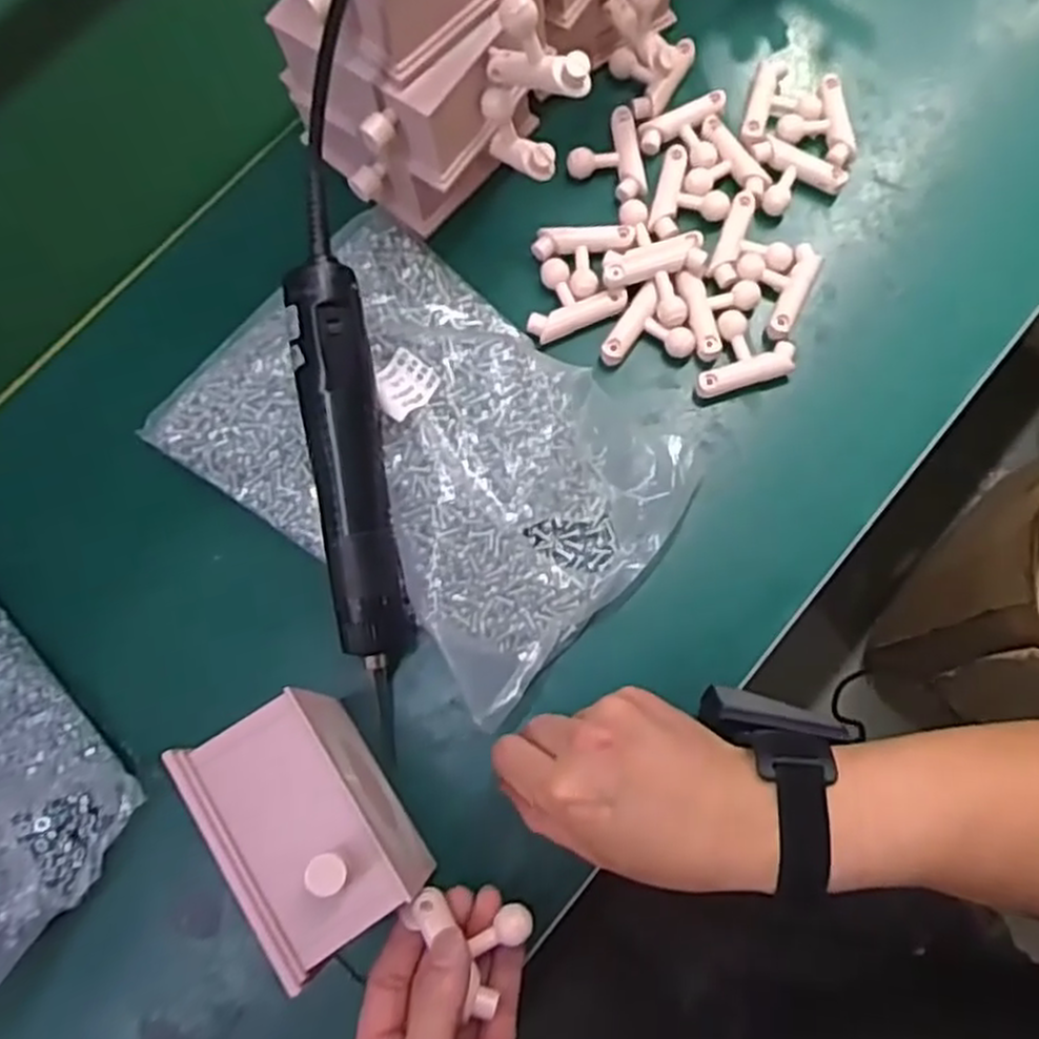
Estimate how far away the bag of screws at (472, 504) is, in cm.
45.2
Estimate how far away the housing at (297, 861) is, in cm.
36.7
